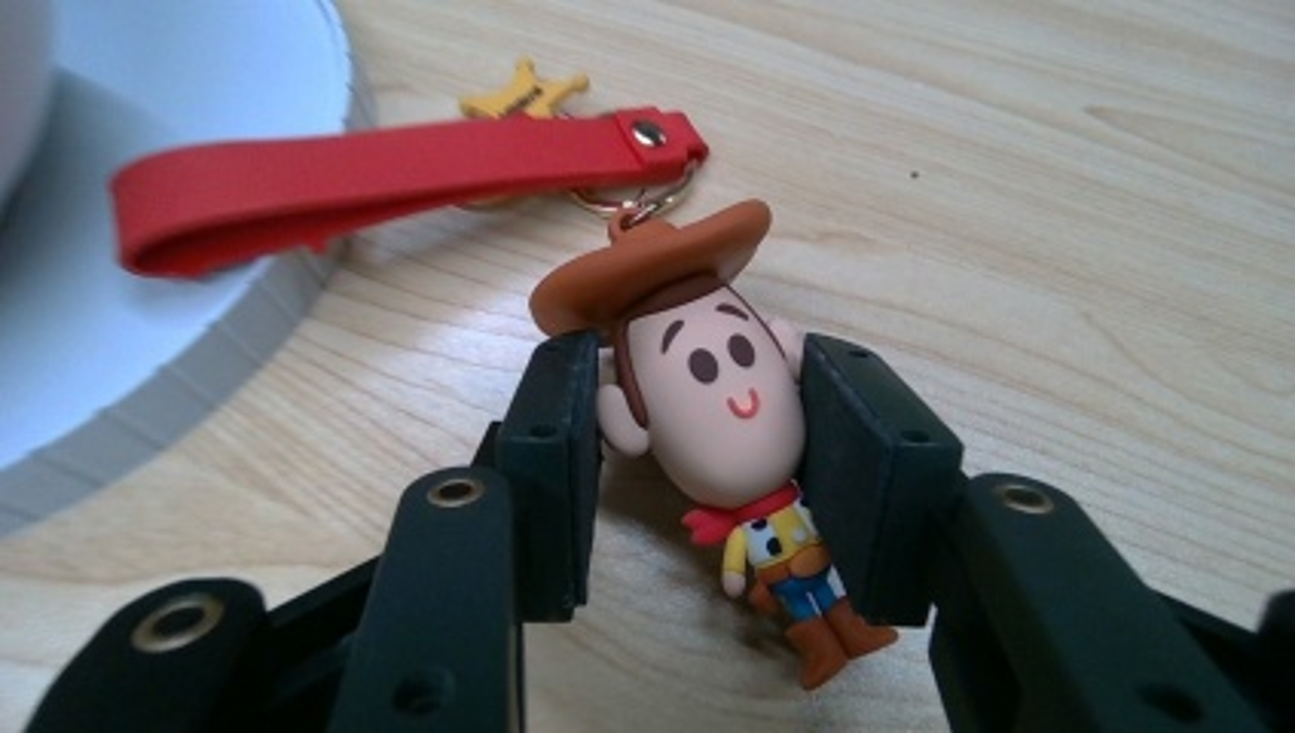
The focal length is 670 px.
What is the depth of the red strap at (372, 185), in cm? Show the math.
True size ≈ 10.6 cm
Edge pixels: (117, 222), (700, 139)
Size in pixels = √((700 − 117)² + (222 − 139)²) = 589 px
Depth = focal length × true size ÷ size in pixels = 670 × 10.6 ÷ 589 = 12.1 cm
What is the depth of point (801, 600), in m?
0.083
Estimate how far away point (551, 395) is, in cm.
8.0
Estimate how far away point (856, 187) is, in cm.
14.7
